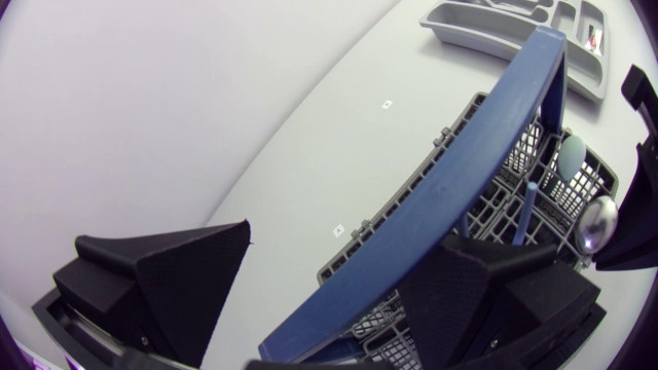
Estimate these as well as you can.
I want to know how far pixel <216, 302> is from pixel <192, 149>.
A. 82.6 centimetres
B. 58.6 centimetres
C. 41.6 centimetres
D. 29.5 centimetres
B.
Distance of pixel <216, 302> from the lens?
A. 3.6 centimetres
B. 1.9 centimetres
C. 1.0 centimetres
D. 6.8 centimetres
D.
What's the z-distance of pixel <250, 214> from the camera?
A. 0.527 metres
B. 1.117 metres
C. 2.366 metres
A.
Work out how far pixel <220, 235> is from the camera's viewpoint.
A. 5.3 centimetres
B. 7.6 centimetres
B.
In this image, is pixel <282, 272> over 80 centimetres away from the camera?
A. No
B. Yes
A.
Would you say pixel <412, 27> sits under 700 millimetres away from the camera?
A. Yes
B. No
A.
